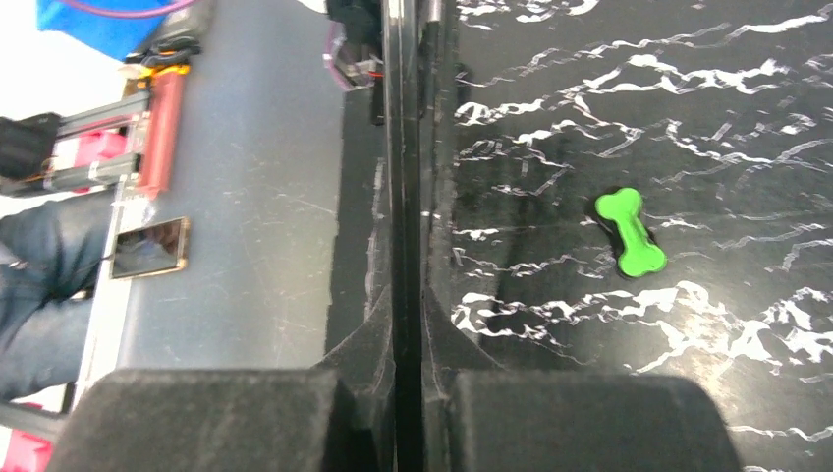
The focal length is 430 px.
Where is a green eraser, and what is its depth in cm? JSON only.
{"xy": [643, 260], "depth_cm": 34.0}
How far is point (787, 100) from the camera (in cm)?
33.9
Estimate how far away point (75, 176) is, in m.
0.746
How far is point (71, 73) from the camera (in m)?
0.864
